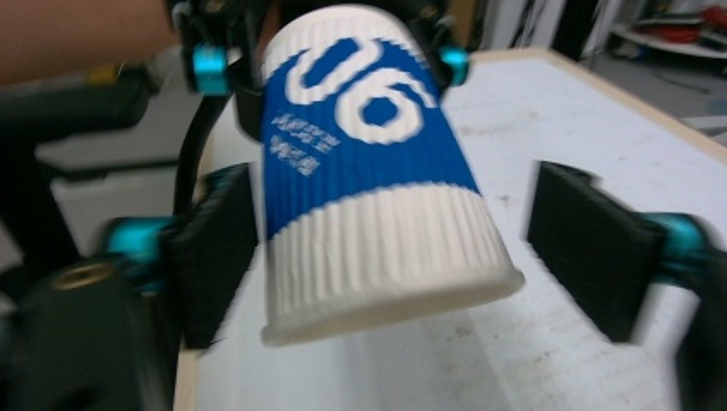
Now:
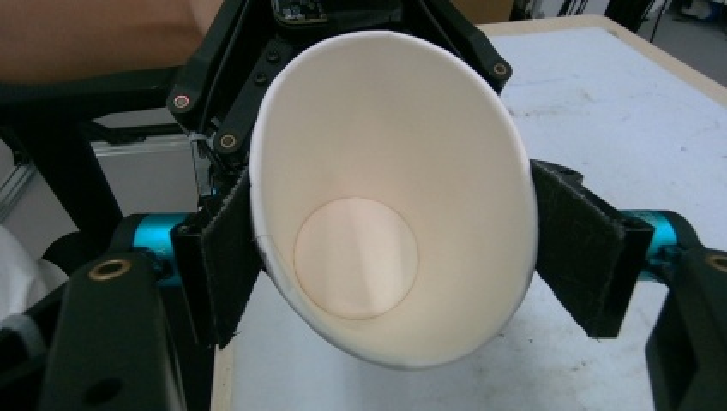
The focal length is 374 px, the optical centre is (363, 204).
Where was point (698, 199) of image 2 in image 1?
[638, 201]
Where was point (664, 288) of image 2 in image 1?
hidden
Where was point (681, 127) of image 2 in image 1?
[618, 140]
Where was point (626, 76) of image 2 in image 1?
[568, 98]
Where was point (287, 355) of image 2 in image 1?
[254, 366]
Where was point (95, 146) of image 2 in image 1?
[50, 186]
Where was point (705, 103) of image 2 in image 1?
[636, 120]
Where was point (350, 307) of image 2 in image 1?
hidden
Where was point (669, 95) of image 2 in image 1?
[606, 113]
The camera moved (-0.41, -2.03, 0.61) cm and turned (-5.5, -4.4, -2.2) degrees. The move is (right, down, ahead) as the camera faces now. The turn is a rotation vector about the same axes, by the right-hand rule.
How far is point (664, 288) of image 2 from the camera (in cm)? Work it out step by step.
In image 1: hidden, so can't triangulate
Depth: about 25.3 cm
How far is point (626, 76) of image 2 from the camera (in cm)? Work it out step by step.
In image 1: (568, 98)
Lens distortion: small
Corrected for the turn = (568, 98) rotated by (5.5, 4.4, 2.2) degrees = (620, 61)
Shift in y = 61 - 76 = -15 px
Pixels from centre = 61 - 204 = -143 px
Depth = (focal length * move down - pixels from centre * move ahead) / shift = (374 * (-2.03) - (-143) * 0.61) / (-15) = (-759.22 - (-87.23)) / (-15) = -671.99 / (-15) = 44.8 cm
